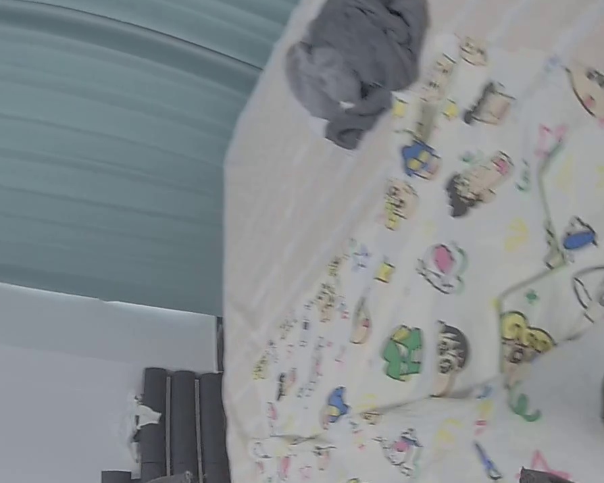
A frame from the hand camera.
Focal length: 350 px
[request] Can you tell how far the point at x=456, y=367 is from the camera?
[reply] 21.5 centimeters
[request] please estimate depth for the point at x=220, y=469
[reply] 169.1 centimeters
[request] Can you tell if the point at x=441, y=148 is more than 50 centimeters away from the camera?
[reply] no
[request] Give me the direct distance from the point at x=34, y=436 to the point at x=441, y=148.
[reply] 231.9 centimeters
